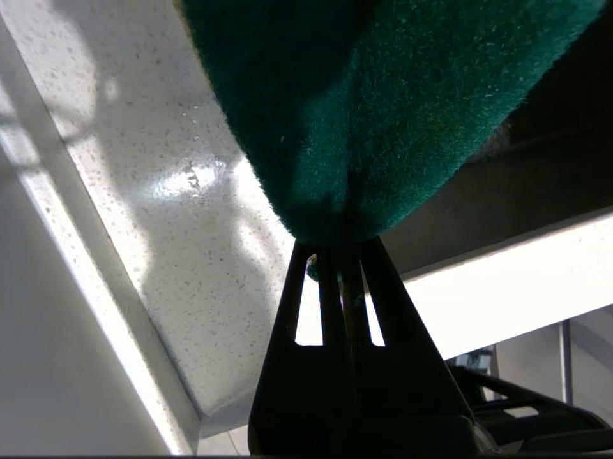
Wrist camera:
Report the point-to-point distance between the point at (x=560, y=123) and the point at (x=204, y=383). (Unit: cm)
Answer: 55.6
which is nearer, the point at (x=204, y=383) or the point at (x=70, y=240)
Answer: point at (x=70, y=240)
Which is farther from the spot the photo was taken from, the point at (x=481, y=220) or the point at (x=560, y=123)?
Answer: point at (x=560, y=123)
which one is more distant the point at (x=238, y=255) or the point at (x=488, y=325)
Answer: point at (x=488, y=325)
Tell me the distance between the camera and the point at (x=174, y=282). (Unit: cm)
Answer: 33.8
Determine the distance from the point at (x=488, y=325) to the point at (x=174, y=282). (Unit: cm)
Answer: 29.6
